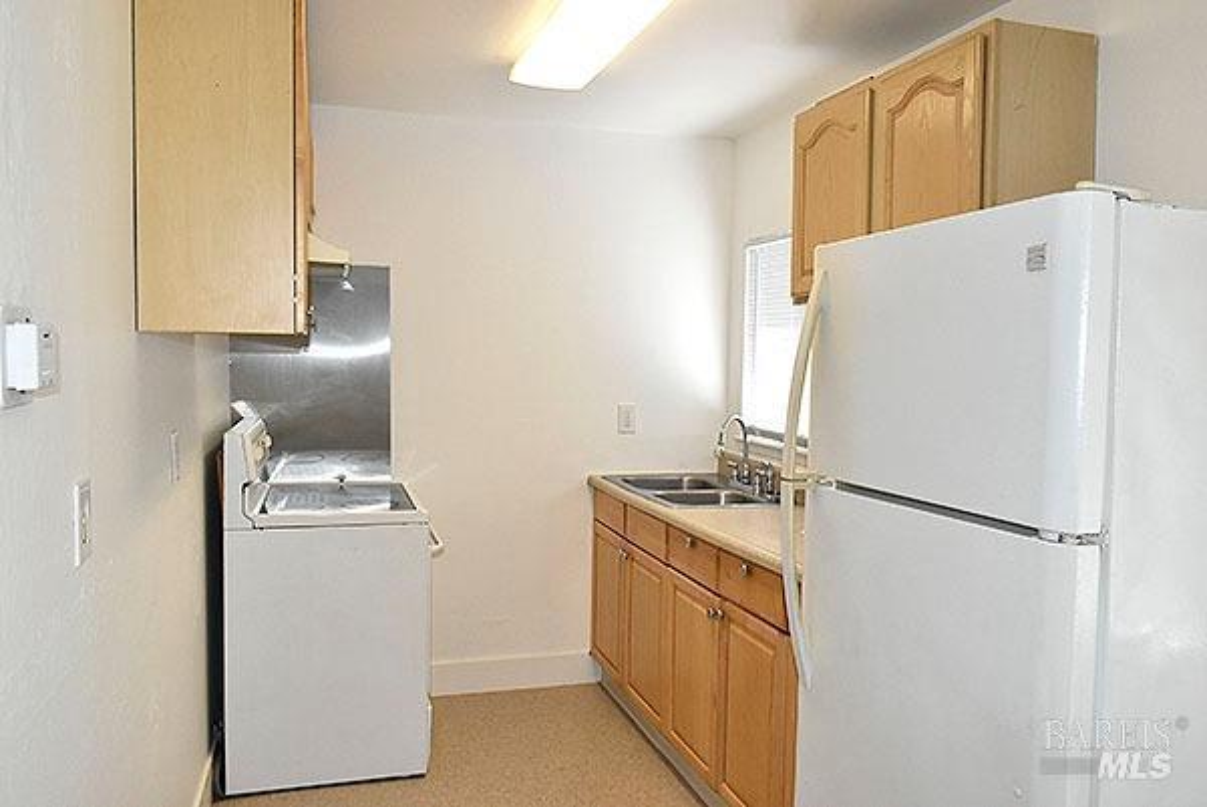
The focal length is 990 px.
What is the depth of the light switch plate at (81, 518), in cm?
146.5
